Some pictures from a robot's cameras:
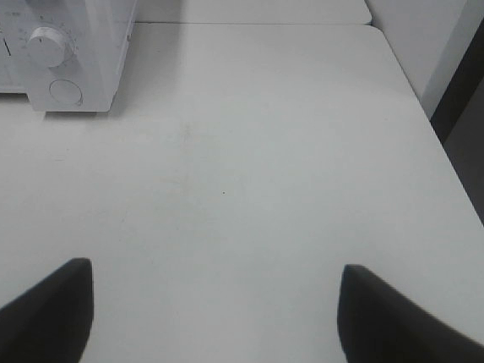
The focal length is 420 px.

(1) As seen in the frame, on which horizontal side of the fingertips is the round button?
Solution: Left.
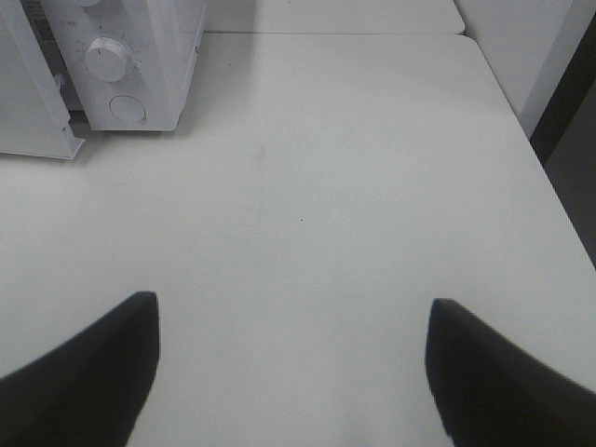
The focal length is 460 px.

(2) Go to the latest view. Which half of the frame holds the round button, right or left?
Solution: Left.
